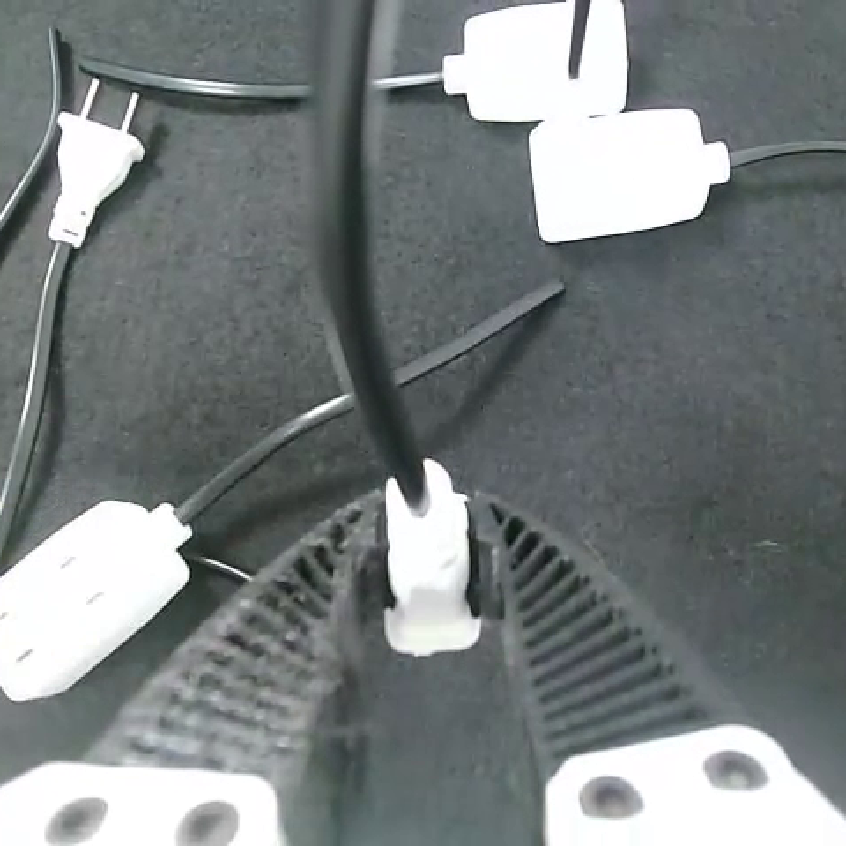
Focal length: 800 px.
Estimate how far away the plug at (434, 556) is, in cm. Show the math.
Physical span ≈ 1.2 cm
Edge pixels: (388, 561), (467, 553)
Span in the image = √((467 − 388)² + (561 − 553)²) = 79 px
Depth = focal length × physical span / span in the image = 800 × 1.2 / 79 = 12.2 cm
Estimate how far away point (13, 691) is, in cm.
19.3
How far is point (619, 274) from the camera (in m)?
0.233
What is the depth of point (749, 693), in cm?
19.9
